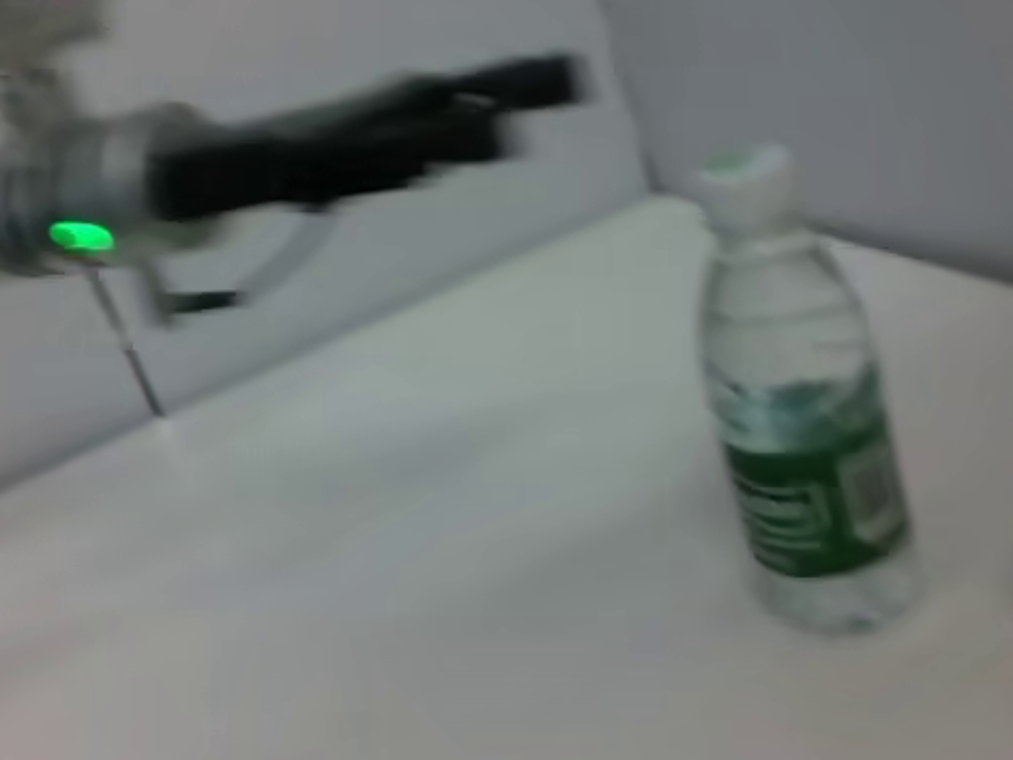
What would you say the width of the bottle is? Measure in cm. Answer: Looks like 5.7 cm.
